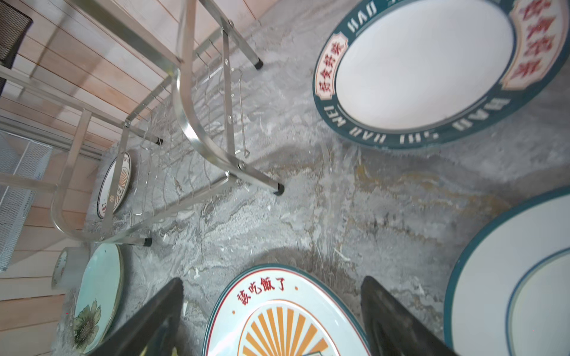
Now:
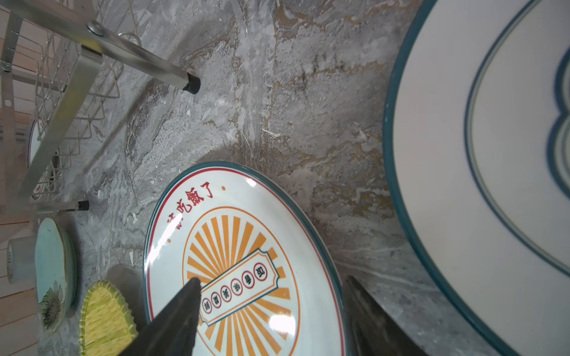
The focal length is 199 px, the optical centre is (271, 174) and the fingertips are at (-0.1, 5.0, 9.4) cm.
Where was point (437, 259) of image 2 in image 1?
out of view
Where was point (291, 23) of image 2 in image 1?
[368, 181]
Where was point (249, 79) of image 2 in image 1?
[328, 206]
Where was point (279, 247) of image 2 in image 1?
out of view
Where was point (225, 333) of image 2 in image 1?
out of view
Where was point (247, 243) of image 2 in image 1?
[308, 343]
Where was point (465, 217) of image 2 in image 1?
out of view
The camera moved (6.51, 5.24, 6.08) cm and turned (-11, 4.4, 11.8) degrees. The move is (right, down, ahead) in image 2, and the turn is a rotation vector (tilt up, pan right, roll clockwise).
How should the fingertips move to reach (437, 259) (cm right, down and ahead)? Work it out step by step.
Match in image 1: out of view, so can't triangulate
Estimated depth: about 8.5 cm
Right of the camera: about 7.1 cm
Down from the camera: about 3.4 cm
Offset = (right, down, depth) - fingertips = (7.1, 3.4, 8.5) - (-0.1, 5.0, 9.4) = (7.2, -1.6, -0.9) cm
Between the fingers? no
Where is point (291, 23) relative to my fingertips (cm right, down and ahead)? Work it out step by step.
Match in image 1: (368, 181)
Lens distortion: small, but non-square pixels can throw off triangulation
Estimated depth: about 14.6 cm
Right of the camera: about 1.5 cm
Down from the camera: about -10.4 cm
Offset = (right, down, depth) - fingertips = (1.5, -10.4, 14.6) - (-0.1, 5.0, 9.4) = (1.6, -15.4, 5.2) cm
Between the fingers? no
